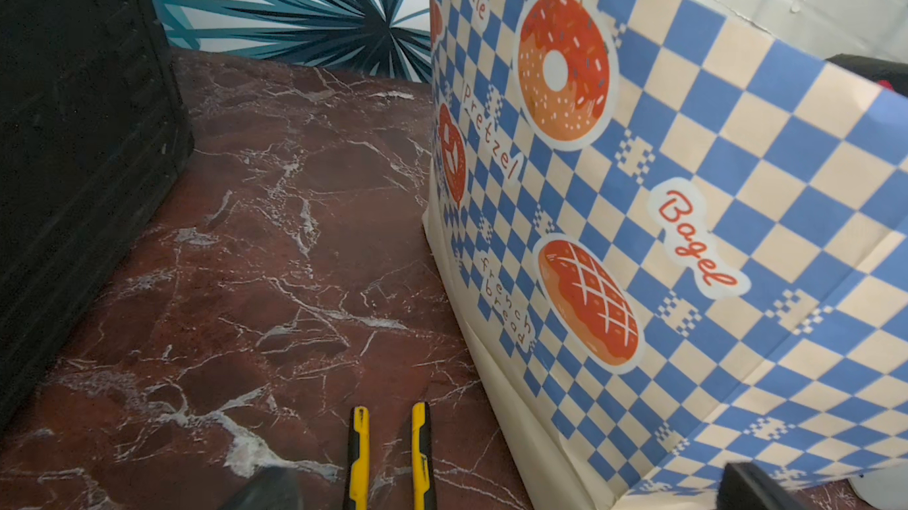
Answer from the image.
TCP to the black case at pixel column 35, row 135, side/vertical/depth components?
Travel 0.250 m to the left, 0.024 m up and 0.169 m forward.
